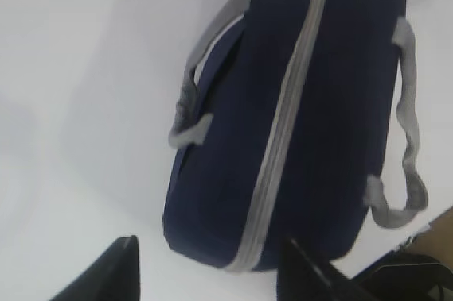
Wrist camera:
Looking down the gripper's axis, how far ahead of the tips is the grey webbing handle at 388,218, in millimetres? That'd be 157 mm.
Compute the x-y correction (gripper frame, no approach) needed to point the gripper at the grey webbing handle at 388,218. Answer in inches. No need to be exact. Shift 5 in to the right and 3 in down.
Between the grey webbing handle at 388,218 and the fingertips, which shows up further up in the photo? In the photo, the grey webbing handle at 388,218 appears further up.
